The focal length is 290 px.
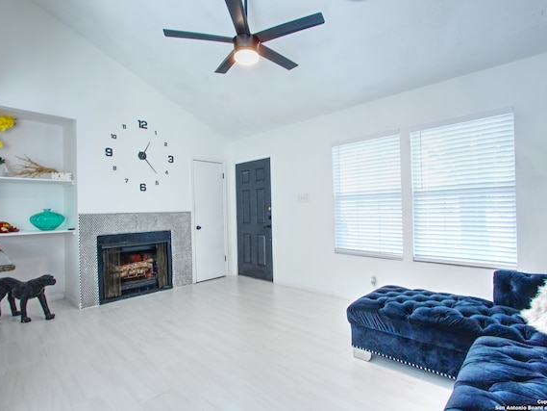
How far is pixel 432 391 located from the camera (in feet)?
6.35

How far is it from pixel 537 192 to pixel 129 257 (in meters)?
4.84

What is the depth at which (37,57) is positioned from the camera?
3468mm

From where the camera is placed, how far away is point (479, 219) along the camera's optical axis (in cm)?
291

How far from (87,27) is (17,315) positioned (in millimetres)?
3629

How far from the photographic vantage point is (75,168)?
372 centimetres

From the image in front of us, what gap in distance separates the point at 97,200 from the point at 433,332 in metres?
4.03

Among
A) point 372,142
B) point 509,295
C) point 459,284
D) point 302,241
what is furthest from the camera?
point 302,241

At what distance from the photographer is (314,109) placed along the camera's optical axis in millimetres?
3982

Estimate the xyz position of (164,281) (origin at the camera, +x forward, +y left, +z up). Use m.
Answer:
(4.53, 1.70, -1.19)

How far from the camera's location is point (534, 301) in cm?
191

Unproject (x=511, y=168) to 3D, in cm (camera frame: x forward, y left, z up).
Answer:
(272, -221, 34)

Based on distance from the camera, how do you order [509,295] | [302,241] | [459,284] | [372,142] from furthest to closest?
[302,241] → [372,142] → [459,284] → [509,295]

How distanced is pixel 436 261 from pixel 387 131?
5.14 ft

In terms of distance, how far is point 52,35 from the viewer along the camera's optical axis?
360 centimetres

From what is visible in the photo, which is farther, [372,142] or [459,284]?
[372,142]

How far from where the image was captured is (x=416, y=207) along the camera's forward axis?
331 cm

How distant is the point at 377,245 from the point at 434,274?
27.2 inches

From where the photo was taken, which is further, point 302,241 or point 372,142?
point 302,241

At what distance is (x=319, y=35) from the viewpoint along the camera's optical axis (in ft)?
9.38

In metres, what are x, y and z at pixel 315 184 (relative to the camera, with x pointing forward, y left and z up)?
(4.21, -0.61, 0.31)

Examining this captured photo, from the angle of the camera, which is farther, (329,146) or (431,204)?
(329,146)

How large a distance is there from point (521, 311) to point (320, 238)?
2.39 metres
